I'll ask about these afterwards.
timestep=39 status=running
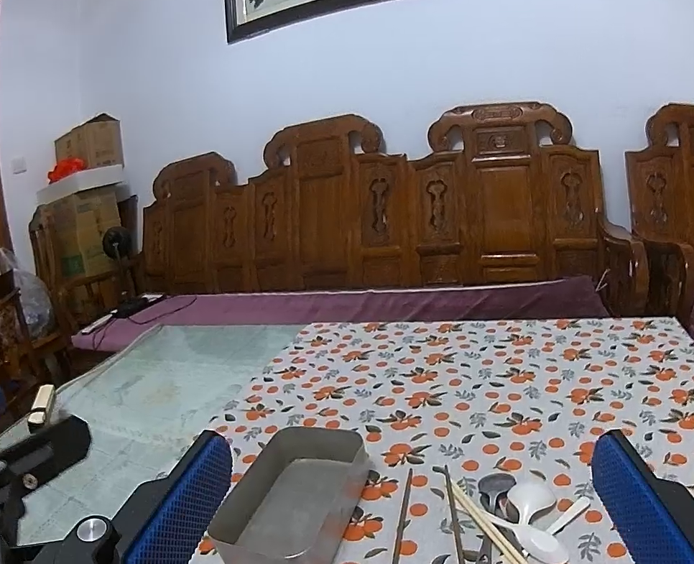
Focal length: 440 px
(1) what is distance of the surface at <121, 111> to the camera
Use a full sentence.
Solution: The surface at <121, 111> lies at roughly 7 feet from the camera.
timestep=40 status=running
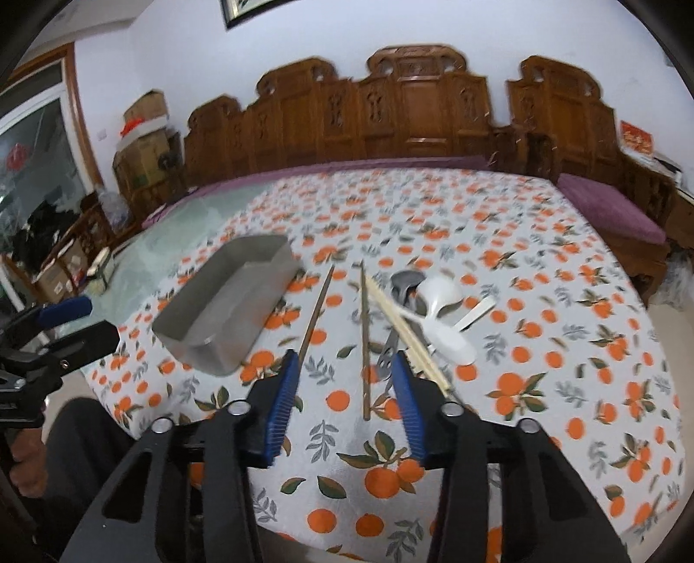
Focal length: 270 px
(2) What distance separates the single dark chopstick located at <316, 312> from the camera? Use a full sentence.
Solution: The depth of the single dark chopstick located at <316, 312> is 1 foot.
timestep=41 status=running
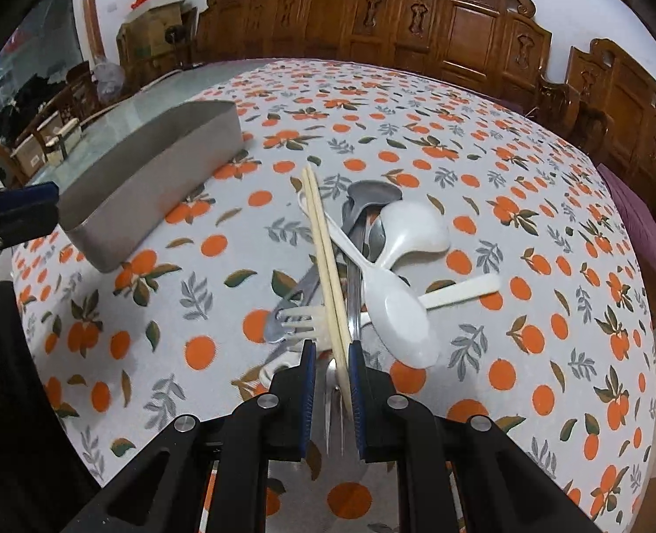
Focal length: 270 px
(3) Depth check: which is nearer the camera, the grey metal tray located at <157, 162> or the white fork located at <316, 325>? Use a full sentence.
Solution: Between the white fork located at <316, 325> and the grey metal tray located at <157, 162>, the nearer to the camera turns out to be the white fork.
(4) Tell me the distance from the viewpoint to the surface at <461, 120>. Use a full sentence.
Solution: The surface at <461, 120> has a depth from the camera of 1 foot.
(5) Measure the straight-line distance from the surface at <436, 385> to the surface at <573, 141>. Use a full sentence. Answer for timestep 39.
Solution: The real-world distance between the surface at <436, 385> and the surface at <573, 141> is approximately 4 feet.
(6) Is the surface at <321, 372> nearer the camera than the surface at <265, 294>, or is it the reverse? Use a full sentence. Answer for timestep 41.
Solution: Looking at the surface at <321, 372> and the surface at <265, 294>, the camera sits closer to the surface at <321, 372>.
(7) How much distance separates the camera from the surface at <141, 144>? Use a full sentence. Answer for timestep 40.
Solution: The distance from the camera to the surface at <141, 144> is 4 feet.
